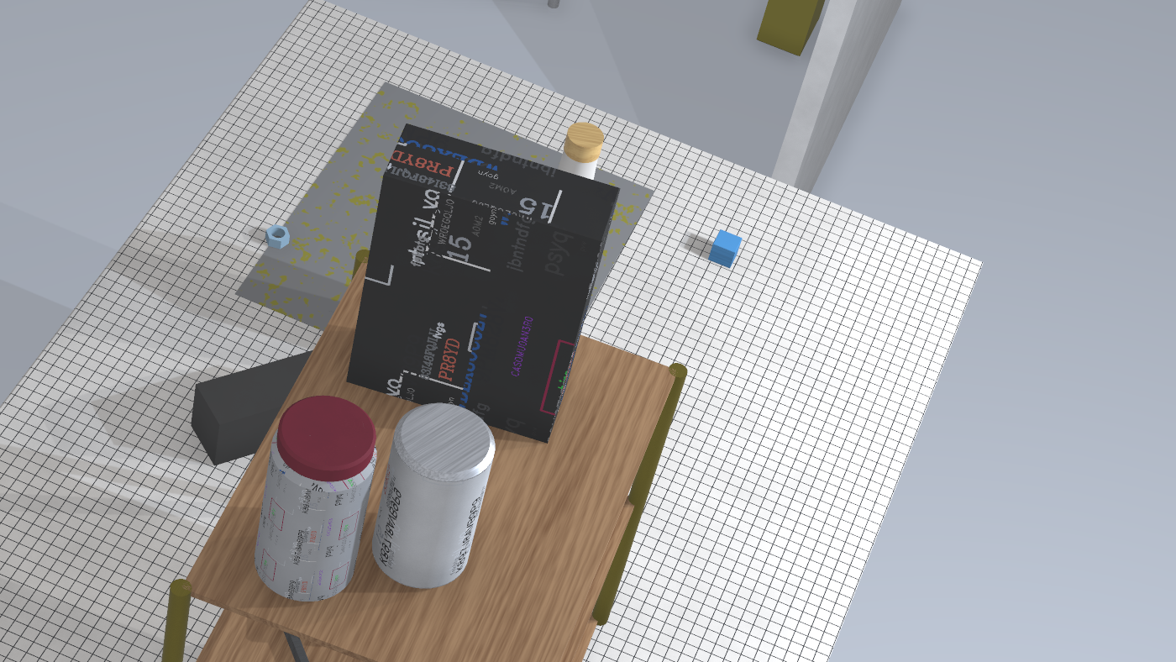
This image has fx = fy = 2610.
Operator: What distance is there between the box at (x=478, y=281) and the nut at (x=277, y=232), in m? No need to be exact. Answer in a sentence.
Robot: The Euclidean distance from the box at (x=478, y=281) to the nut at (x=277, y=232) measures 0.7 metres.
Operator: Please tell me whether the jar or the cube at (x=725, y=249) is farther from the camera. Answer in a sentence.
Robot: Of the jar and the cube at (x=725, y=249), the more distant from the viewpoint is the cube.
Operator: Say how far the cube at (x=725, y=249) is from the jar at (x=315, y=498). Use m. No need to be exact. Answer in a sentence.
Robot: The distance of the cube at (x=725, y=249) from the jar at (x=315, y=498) is about 0.9 metres.
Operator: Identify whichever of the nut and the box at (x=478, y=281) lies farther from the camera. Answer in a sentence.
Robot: Of the nut and the box at (x=478, y=281), the camera is farther from the nut.
